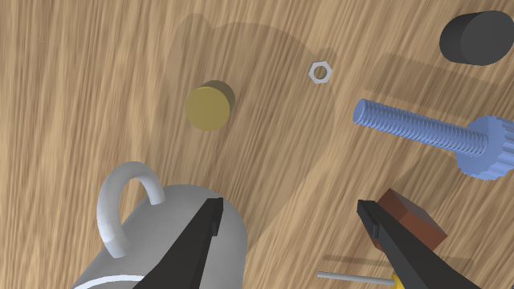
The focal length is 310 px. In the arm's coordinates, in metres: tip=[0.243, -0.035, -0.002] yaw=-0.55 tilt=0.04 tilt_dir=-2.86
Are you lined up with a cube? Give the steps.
Cube: pixel (411, 219)
Going straight down, the gripper lands at: (283, 146)
Offset right in the picture ≈ 0.079 m
Offset up in the picture ≈ -0.035 m
Picture right, in the arm's axes = (cos(yaw), sin(yaw)) = (cos(-0.55), sin(-0.55)) = (0.853, -0.523)
Picture up, in the arm's axes = (-sin(yaw), cos(yaw)) = (0.523, 0.853)
Move = offset right × picture right + offset up × picture up = 0.079 × (0.853, -0.523) + (-0.035) × (0.523, 0.853) = (0.049, -0.071) m
New position = tip + move = (0.243, -0.035) + (0.049, -0.071) = (0.292, -0.106) m
Length of the move = √(0.049² + (-0.071)²) = 0.086 m
Lined up (within 0.02 m)? 0.086 ≥ 0.02, so no
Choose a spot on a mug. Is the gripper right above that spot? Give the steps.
Mug: pixel (159, 233)
Going straight down, the gripper lands at: (283, 146)
Offset right in the picture ≈ -0.068 m
Offset up in the picture ≈ -0.030 m
Picture right, in the arm's axes = (cos(yaw), sin(yaw)) = (cos(-0.55), sin(-0.55)) = (0.853, -0.523)
Picture up, in the arm's axes = (-sin(yaw), cos(yaw)) = (0.523, 0.853)
Move = offset right × picture right + offset up × picture up = -0.068 × (0.853, -0.523) + (-0.030) × (0.523, 0.853) = (-0.074, 0.010) m
New position = tip + move = (0.243, -0.035) + (-0.074, 0.010) = (0.169, -0.025) m
Length of the move = √((-0.074)² + 0.010²) = 0.075 m
Lined up (within 0.02 m)? 0.075 ≥ 0.02, so no
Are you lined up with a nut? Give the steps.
Nut: pixel (326, 75)
Going straight down, the gripper lands at: (283, 146)
Offset right in the picture ≈ 0.025 m
Offset up in the picture ≈ 0.049 m
Picture right, in the arm's axes = (cos(yaw), sin(yaw)) = (cos(-0.55), sin(-0.55)) = (0.853, -0.523)
Picture up, in the arm's axes = (-sin(yaw), cos(yaw)) = (0.523, 0.853)
Move = offset right × picture right + offset up × picture up = 0.025 × (0.853, -0.523) + 0.049 × (0.523, 0.853) = (0.047, 0.029) m
New position = tip + move = (0.243, -0.035) + (0.047, 0.029) = (0.290, -0.006) m
Length of the move = √(0.047² + 0.029²) = 0.055 m
Lined up (within 0.02 m)? 0.055 ≥ 0.02, so no
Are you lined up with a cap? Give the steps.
Cap: pixel (478, 38)
Going straight down, the gripper lands at: (283, 146)
Offset right in the picture ≈ 0.102 m
Offset up in the picture ≈ 0.072 m
Picture right, in the arm's axes = (cos(yaw), sin(yaw)) = (cos(-0.55), sin(-0.55)) = (0.853, -0.523)
Picture up, in the arm's axes = (-sin(yaw), cos(yaw)) = (0.523, 0.853)
Move = offset right × picture right + offset up × picture up = 0.102 × (0.853, -0.523) + 0.072 × (0.523, 0.853) = (0.125, 0.008) m
New position = tip + move = (0.243, -0.035) + (0.125, 0.008) = (0.368, -0.027) m
Length of the move = √(0.125² + 0.008²) = 0.125 m
Lined up (within 0.02 m)? 0.125 ≥ 0.02, so no
